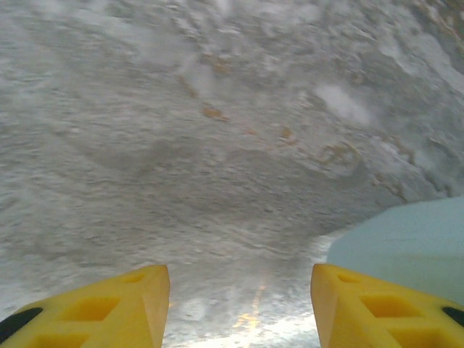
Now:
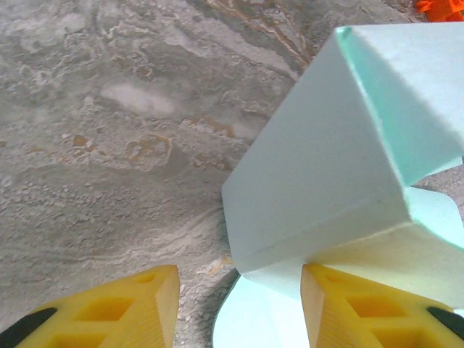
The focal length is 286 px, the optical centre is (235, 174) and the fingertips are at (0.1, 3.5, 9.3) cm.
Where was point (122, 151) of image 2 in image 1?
[316, 152]
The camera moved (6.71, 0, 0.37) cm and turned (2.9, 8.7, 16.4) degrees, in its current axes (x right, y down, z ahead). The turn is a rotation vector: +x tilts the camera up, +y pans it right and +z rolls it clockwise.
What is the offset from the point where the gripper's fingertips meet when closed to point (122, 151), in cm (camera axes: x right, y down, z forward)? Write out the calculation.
Match in image 1: (316, 152)
Lens distortion: small
With the camera's turn undone = (316, 152) rotated by (-2.9, -8.7, -16.4) degrees = (264, 152)
Shift in x = 264 - 122 = 142 px
Pixels from centre = 264 - 235 = 29 px
Depth = (focal length × move right - pixels from centre × move ahead) / shift = (286 × 6.71 - 29 × 0.37) / 142 = (1919.06 - 10.73) / 142 = 1908.33 / 142 = 13.4 cm
Right of the camera = (x - centre x) × depth / focal length = (122 - 235) × 13.4 / 286 = -5.3 cm
Down from the camera = (y - centre y) × depth / focal length = (151 - 174) × 13.4 / 286 = -1.1 cm
Offset = (right, down, depth) - fingertips = (-5.3, -1.1, 13.4) - (0.1, 3.5, 9.3) = (-5.4, -4.6, 4.1) cm
If I closed now, would that point be between the fingertips? no
